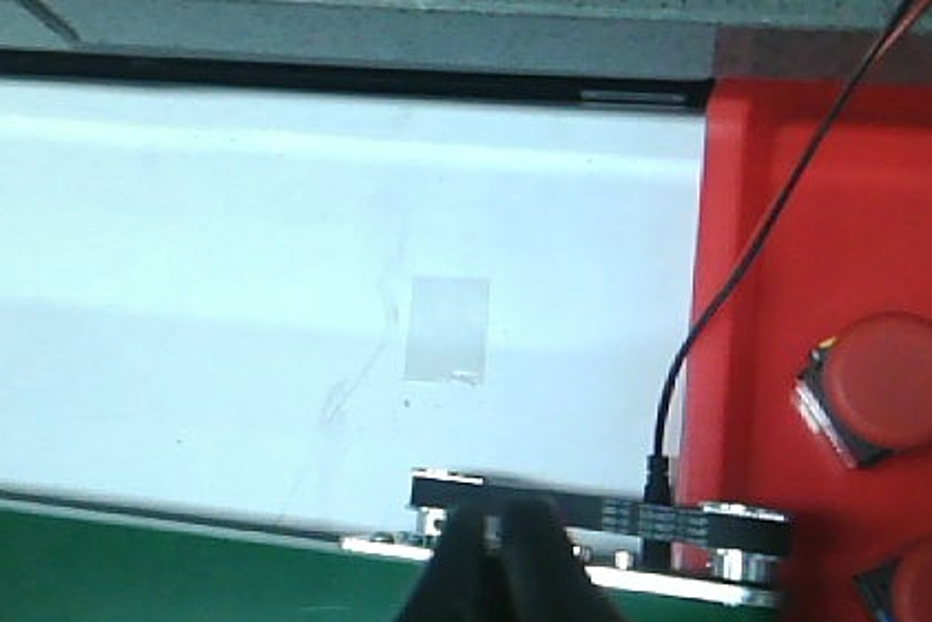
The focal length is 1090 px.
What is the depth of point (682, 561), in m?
0.31
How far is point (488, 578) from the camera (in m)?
0.10
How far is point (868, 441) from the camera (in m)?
0.30
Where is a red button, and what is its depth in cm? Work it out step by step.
Position in the image: (897, 384)
Endpoints: (873, 318), (916, 446)
Span in pixels = √((916 - 873)² + (446 - 318)²) = 135 px
Real span ≈ 3.6 cm
Depth = focal length × real span / span in pixels = 1090 × 3.6 / 135 = 29.1 cm
